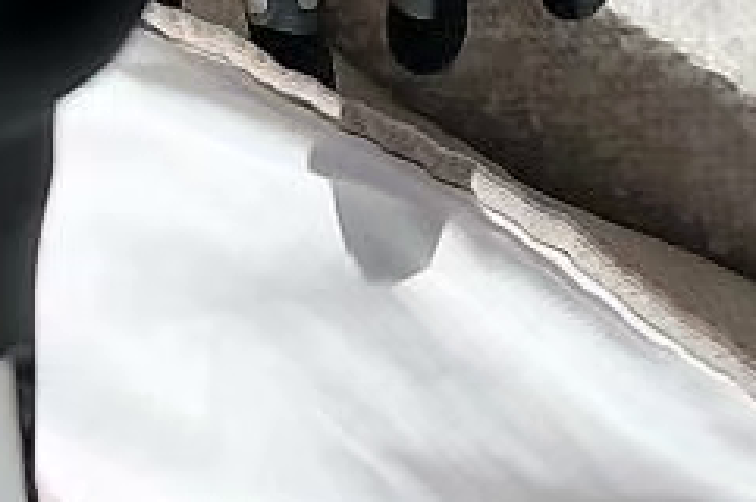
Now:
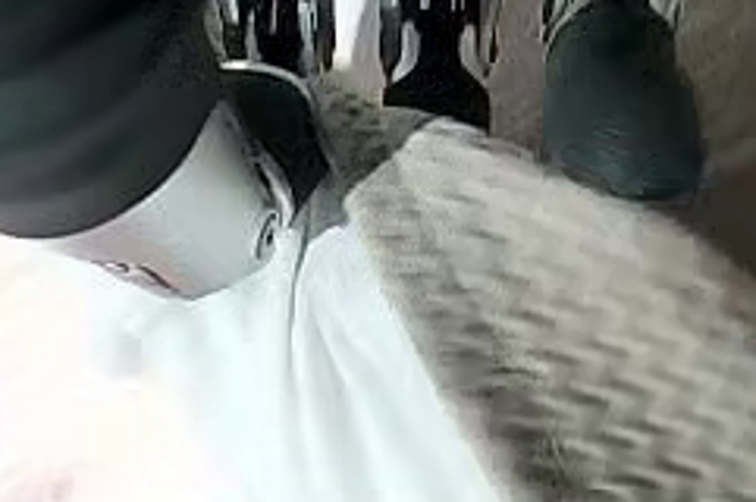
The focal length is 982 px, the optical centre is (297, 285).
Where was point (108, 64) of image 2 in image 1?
on the gripper
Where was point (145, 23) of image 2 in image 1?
on the gripper
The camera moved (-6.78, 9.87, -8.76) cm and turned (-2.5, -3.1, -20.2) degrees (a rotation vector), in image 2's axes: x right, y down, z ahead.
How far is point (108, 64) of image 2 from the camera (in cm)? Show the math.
Match in image 1: it moves with the camera, so can't triangulate
Depth by eye ≈ 6.8 cm
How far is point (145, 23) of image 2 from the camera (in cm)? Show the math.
Match in image 1: it moves with the camera, so can't triangulate
Depth by eye ≈ 6.9 cm
